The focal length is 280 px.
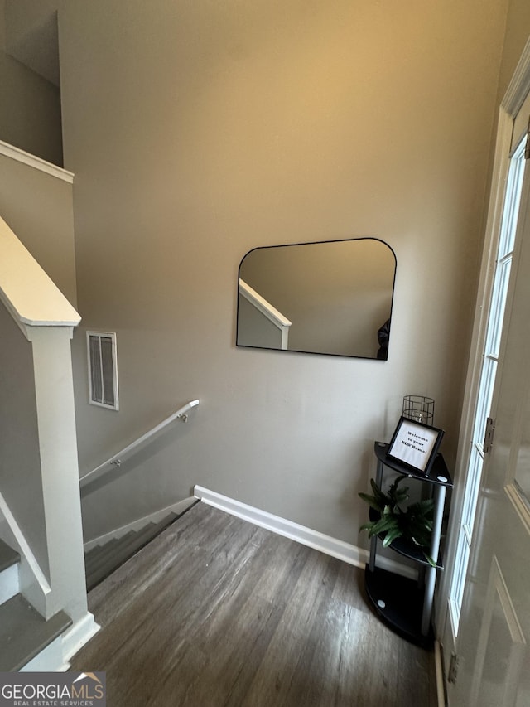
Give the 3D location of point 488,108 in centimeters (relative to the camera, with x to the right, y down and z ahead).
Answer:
(98, -107, 125)

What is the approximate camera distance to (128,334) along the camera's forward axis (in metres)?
2.50

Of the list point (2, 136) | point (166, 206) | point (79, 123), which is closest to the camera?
point (166, 206)

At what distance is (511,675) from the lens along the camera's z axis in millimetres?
602

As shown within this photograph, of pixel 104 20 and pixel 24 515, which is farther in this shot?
pixel 104 20

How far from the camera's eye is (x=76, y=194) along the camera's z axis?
2.66 metres

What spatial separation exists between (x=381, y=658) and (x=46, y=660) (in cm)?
135

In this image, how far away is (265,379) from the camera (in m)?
1.88

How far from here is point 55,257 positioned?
2654mm

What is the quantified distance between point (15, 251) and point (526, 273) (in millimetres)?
1802

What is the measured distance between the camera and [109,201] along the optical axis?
245cm

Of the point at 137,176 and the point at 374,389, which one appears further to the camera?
the point at 137,176

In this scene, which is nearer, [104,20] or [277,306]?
[277,306]

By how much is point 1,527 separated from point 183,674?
1.00 meters

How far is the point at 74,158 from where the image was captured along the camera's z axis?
2.60 metres

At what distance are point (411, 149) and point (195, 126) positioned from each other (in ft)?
4.65

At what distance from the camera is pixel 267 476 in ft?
6.33

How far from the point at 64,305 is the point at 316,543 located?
1.91m

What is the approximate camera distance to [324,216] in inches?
63.5

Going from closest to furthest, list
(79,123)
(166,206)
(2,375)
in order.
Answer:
(2,375)
(166,206)
(79,123)

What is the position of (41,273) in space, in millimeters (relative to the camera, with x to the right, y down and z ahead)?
(-937, -337, 1191)

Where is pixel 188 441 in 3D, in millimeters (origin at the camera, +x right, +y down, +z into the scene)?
(-606, 695, 2246)

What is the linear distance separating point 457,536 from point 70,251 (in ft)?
11.8
